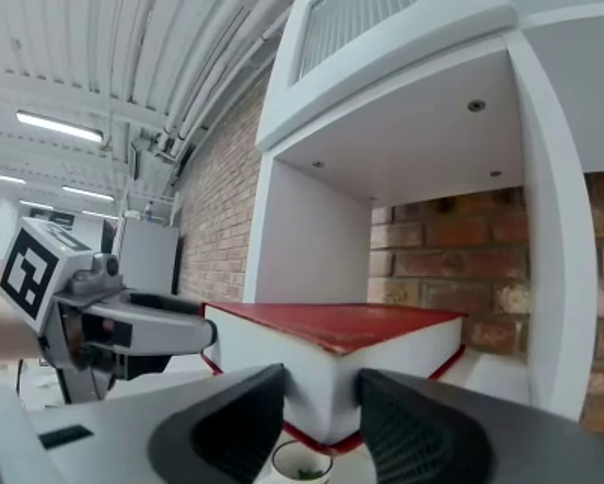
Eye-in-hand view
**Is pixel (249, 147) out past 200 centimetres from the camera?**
No.

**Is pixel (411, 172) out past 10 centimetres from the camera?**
Yes.

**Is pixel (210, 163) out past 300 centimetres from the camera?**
No.

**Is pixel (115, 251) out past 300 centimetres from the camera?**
No.

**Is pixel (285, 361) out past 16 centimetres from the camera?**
No.

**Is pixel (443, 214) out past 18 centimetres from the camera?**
Yes.

